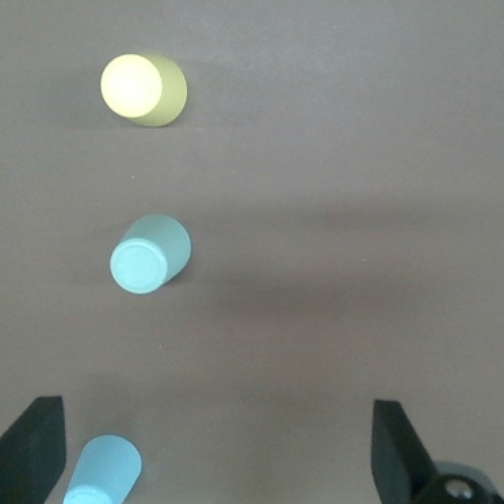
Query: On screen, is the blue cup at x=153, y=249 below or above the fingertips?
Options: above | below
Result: above
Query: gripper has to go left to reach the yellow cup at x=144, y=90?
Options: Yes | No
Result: Yes
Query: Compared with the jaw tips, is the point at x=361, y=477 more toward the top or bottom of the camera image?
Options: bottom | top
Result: bottom
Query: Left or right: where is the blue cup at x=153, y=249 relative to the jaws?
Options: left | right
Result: left
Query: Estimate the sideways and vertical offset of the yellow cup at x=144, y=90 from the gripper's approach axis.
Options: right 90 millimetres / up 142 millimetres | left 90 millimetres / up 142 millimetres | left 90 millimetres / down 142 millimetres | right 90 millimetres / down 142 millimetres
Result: left 90 millimetres / up 142 millimetres
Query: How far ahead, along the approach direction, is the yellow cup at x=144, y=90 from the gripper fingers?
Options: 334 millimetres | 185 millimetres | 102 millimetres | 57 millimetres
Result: 334 millimetres
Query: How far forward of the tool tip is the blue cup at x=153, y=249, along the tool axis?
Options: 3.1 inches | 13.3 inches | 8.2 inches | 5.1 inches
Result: 13.3 inches
